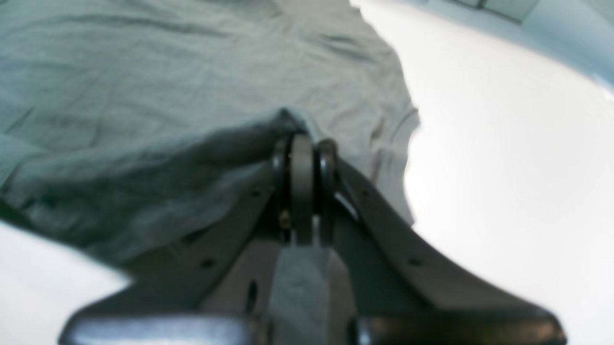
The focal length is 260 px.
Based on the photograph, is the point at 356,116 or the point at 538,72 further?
the point at 538,72

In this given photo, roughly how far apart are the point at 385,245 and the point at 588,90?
0.64 m

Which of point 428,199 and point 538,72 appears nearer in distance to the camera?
point 428,199

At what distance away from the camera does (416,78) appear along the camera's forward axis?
37.1 cm

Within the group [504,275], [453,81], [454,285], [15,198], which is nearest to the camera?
[454,285]

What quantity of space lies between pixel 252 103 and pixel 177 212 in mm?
149

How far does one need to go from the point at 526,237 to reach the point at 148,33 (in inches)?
19.10

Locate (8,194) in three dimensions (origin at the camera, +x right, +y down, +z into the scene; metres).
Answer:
(-0.208, 0.015, 0.178)

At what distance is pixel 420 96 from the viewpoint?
35.2cm

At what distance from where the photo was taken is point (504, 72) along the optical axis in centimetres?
42.6

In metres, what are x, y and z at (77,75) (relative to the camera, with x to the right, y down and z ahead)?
(-0.235, -0.100, 0.266)

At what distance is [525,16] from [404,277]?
2.389 feet

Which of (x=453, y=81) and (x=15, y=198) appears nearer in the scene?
(x=15, y=198)

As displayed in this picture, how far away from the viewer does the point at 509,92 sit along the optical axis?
1.310ft

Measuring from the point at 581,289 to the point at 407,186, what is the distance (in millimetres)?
195

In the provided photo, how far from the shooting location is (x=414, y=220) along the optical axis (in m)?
0.25

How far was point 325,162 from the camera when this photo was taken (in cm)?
9.5

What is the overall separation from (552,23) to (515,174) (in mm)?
425

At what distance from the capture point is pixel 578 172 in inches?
13.26

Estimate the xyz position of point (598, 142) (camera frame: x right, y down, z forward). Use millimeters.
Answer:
(430, -46, 381)

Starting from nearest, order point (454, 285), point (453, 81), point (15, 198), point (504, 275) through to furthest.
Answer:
point (454, 285)
point (15, 198)
point (504, 275)
point (453, 81)

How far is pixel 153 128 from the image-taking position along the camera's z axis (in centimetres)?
24.7

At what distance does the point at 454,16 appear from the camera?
1.645 feet
